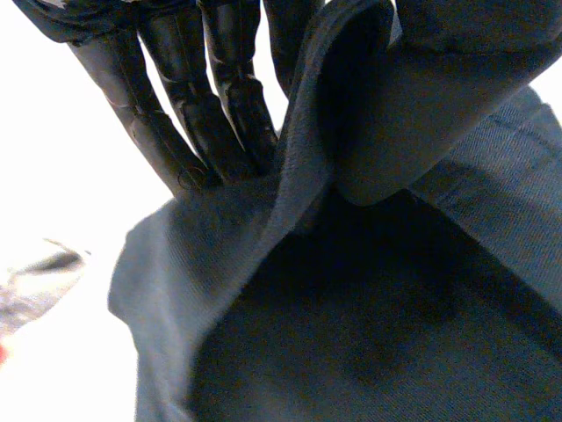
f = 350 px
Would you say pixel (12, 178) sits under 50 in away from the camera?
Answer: yep
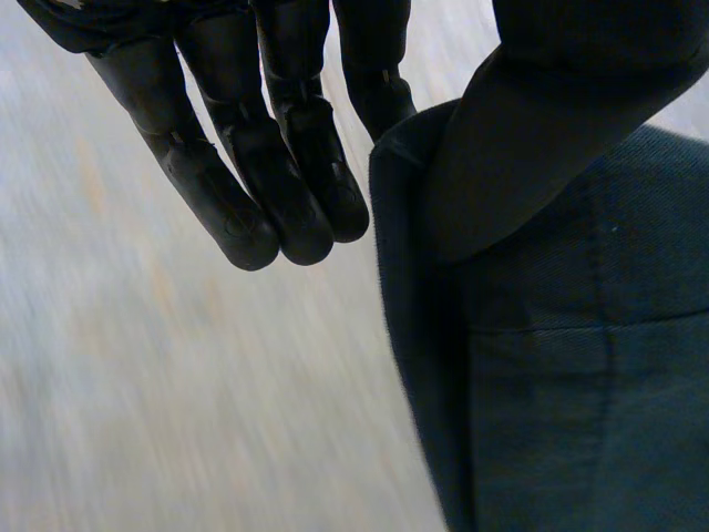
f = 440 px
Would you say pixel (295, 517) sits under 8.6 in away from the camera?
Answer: nope
